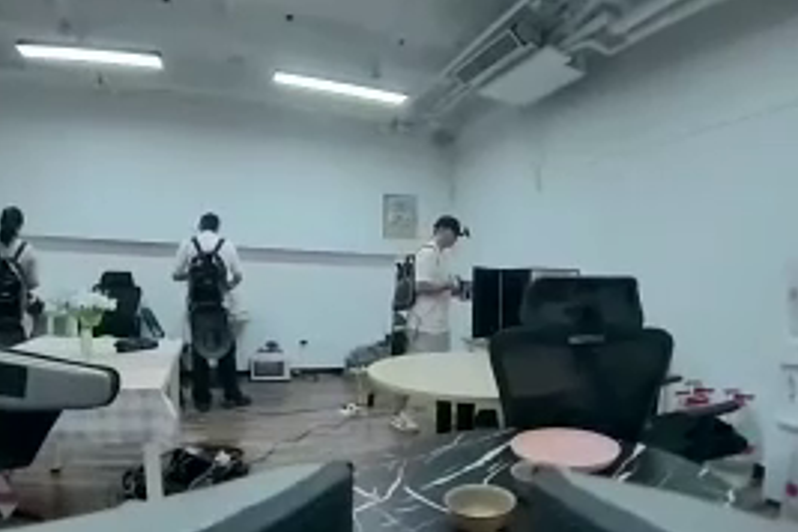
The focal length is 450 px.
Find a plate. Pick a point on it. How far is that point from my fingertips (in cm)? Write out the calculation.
Where the fingertips would meet: at (404, 466), depth ≈ 10.7 cm
Plate: at (563, 449), depth ≈ 99.8 cm
Ahead = object depth − fingertip depth = 99.8 − 10.7 = 89.1 cm
Right of the fingertips ≈ 31.6 cm
Down from the fingertips ≈ 41.1 cm
Total distance = √(ahead² + right² + down²) = √(89.1² + 31.6² + 41.1²) = 103.1 cm
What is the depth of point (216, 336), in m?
3.634
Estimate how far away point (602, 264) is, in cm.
334.0
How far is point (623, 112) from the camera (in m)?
3.221
